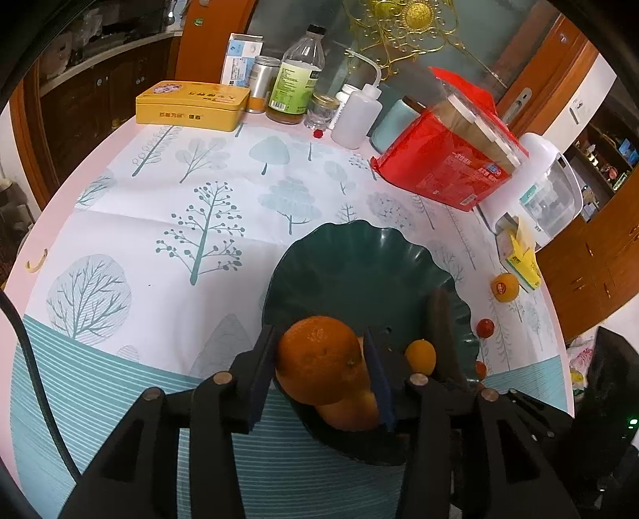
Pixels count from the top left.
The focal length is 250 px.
<question>Give the depth of the point at (261, 382) relative to the camera. Use a full sentence.</question>
<answer>The point at (261, 382) appears at a camera distance of 8.5 cm.</answer>
<question>Give the depth of the point at (230, 266) relative to the camera. Use a full sentence.</question>
<answer>The point at (230, 266) appears at a camera distance of 20.9 cm.</answer>
<question>Give the depth of the point at (468, 127) relative to the camera. Use a full sentence.</question>
<answer>The point at (468, 127) appears at a camera distance of 27.8 cm.</answer>
